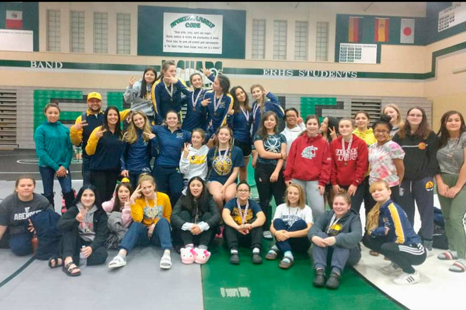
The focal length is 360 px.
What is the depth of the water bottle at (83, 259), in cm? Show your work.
Edges: (81, 248), (81, 268)
Physical size ≈ 19.8 cm
Apparent size = 268 - 248 = 20 px
Distance = focal length · physical size / apparent size = 360 · 19.8 / 20 = 356.4 cm
